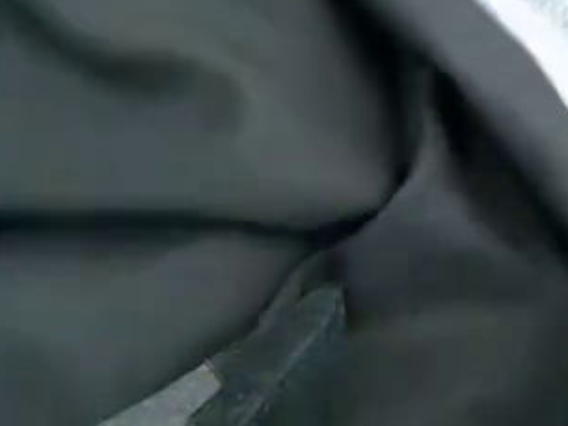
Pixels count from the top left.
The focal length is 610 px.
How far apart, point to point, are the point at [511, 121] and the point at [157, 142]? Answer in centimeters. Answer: 6.8 cm
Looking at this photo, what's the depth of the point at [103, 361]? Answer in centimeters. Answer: 12.2 cm
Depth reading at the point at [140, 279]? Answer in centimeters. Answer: 12.3 cm
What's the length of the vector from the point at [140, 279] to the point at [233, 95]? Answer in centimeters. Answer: 3.9 cm
